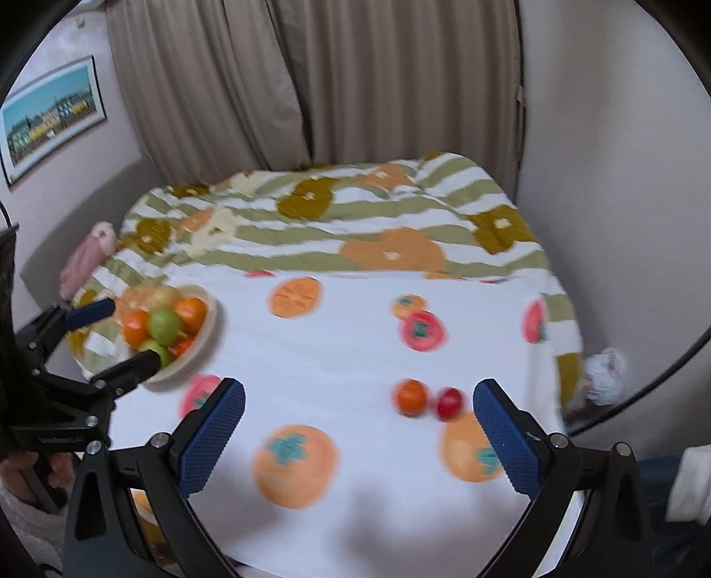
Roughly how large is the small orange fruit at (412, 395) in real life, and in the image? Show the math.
Physical size ≈ 3.7 cm
Endpoints: (403, 414), (419, 381)
Size in the image = √((419 - 403)² + (414 - 381)²) = 37 px
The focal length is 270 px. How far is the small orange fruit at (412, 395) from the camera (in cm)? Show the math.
Depth = focal length × physical size / size in the image = 270 × 3.7 / 37 = 27.0 cm
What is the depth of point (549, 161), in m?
0.766
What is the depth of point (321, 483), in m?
0.228
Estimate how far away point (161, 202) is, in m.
1.080
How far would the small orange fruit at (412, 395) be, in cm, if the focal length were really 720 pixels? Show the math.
Depth = focal length × physical size / size in the image = 720 × 3.7 / 37 = 72.0 cm
